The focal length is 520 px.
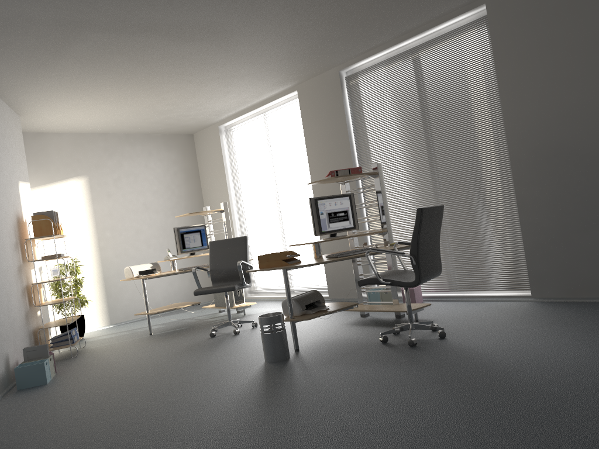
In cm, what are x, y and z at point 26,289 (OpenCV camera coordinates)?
(-301, 72, 570)

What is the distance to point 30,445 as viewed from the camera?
120 inches

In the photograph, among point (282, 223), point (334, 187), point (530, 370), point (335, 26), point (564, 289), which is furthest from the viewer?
point (282, 223)

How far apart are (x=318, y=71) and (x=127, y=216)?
385cm

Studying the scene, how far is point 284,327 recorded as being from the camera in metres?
4.21

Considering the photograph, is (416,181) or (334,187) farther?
(334,187)

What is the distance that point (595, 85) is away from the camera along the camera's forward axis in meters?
4.42

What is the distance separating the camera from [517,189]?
16.4ft

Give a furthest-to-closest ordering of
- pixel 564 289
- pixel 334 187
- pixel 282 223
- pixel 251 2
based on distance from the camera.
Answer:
pixel 282 223, pixel 334 187, pixel 564 289, pixel 251 2

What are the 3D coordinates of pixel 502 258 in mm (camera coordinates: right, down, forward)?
(2065, 348, 5271)

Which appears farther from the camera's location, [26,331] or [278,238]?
[278,238]

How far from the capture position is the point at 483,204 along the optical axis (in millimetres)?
5368

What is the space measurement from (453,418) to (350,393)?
0.76 meters

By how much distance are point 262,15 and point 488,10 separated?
220cm

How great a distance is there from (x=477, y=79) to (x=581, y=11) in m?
1.09

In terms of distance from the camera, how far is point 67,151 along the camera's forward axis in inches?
305

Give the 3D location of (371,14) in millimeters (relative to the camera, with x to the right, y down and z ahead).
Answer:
(703, -2048, 5051)

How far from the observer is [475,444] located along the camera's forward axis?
221 cm

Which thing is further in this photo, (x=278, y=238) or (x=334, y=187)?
(x=278, y=238)

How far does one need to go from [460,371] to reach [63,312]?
613cm

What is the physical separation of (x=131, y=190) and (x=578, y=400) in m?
7.25

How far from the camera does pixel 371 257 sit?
657 centimetres

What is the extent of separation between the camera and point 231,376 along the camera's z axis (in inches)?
155
